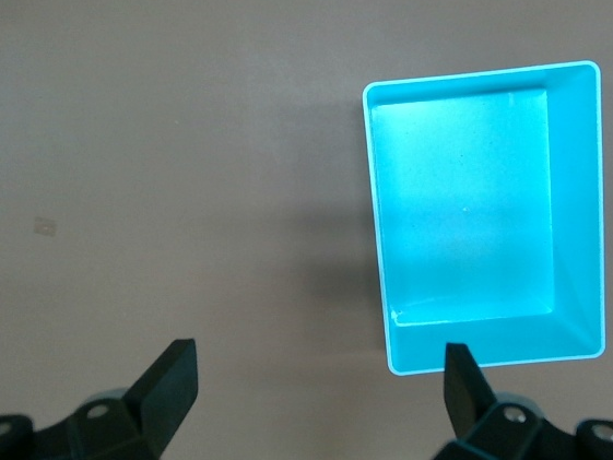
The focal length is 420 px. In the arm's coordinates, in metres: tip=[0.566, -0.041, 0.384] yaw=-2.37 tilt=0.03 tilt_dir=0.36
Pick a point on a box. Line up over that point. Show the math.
Box: pixel (578, 220)
Going straight down, the gripper lands at: (349, 214)
Gap right in the picture ≈ 0.266 m
Gap up in the picture ≈ -0.002 m
Picture right, in the arm's axes = (cos(yaw), sin(yaw)) = (cos(-2.37), sin(-2.37)) = (-0.717, -0.697)
Picture up, in the arm's axes = (-sin(yaw), cos(yaw)) = (0.697, -0.717)
Move = gap right × picture right + gap up × picture up = 0.266 × (-0.717, -0.697) + (-0.002) × (0.697, -0.717) = (-0.192, -0.184) m
Goal = tip + move = (0.566, -0.041) + (-0.192, -0.184) = (0.374, -0.225) m
Length of the move = √((-0.192)² + (-0.184)²) = 0.266 m
Already lined up (within 0.02 m)? 0.266 ≥ 0.02, so no
